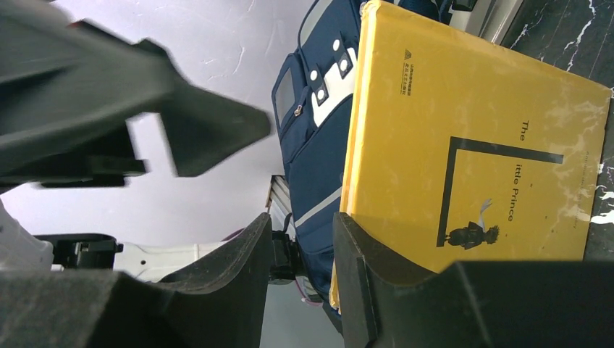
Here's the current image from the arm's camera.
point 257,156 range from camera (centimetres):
79
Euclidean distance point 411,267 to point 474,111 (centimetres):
13
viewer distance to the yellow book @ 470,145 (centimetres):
17
